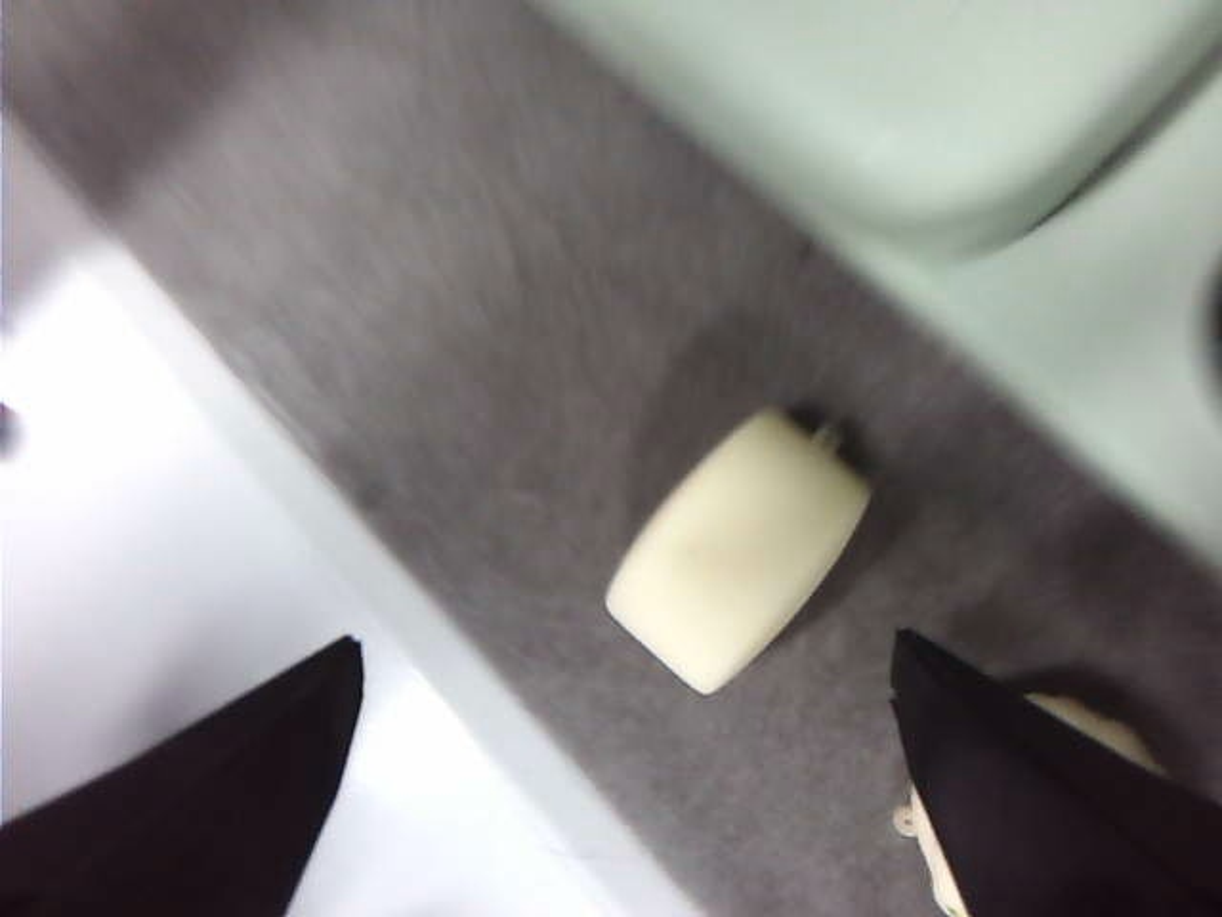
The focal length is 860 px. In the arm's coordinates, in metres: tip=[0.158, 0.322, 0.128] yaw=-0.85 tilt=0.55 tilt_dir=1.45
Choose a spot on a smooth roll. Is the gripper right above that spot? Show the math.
Smooth roll: at (739, 551)
Spot straight below the gripper: (735, 610)
Gap right in the image: about 0.001 m
Gap up in the image: about 0.013 m
Image right, in the arm's axes = (cos(yaw), sin(yaw)) = (cos(-0.85), sin(-0.85)) = (0.660, -0.751)
Image up, in the arm's axes = (-sin(yaw), cos(yaw)) = (0.751, 0.660)
Move = gap right * image right + gap up * image up = 0.001 * (0.660, -0.751) + 0.013 * (0.751, 0.660) = (0.010, 0.008) m
Goal = tip + move = (0.158, 0.322) + (0.010, 0.008) = (0.168, 0.330) m
Distance to move = sqrt(0.010^2 + 0.008^2) = 0.013 m
Lined up (within 0.02 m)? 0.013 < 0.02, so yes
